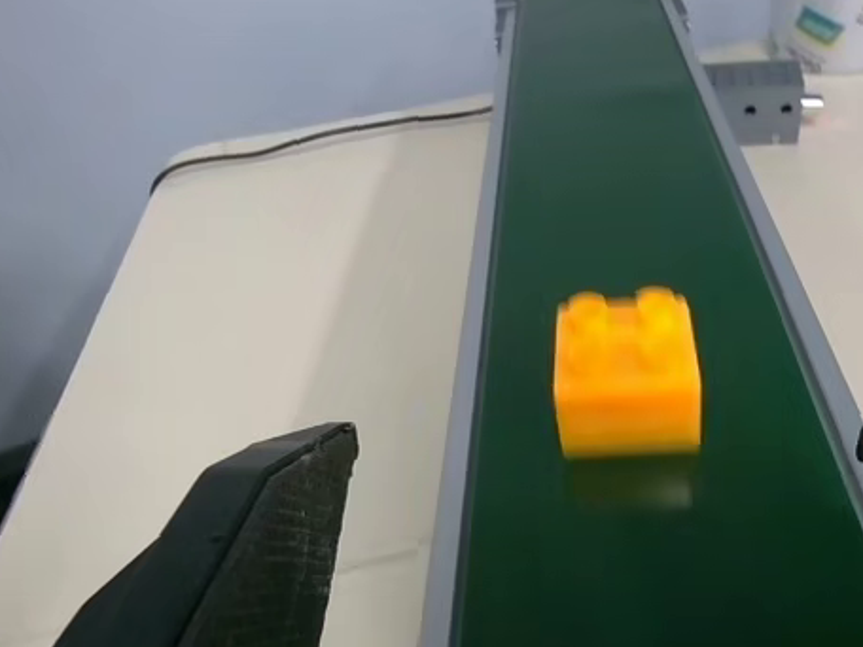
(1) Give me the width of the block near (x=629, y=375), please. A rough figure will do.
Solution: 3 cm
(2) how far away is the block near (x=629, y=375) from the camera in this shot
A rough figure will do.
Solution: 15 cm
